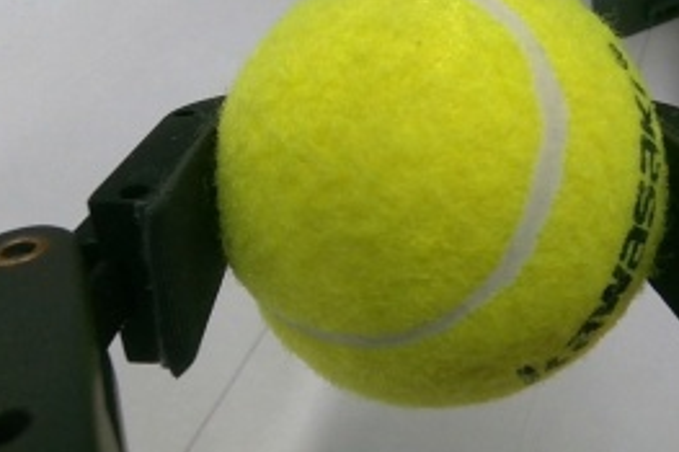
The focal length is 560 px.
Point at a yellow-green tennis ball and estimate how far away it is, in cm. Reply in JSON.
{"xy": [445, 189], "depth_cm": 6.8}
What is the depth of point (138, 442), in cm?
16.4
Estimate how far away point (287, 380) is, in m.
0.181
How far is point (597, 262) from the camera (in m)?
0.072
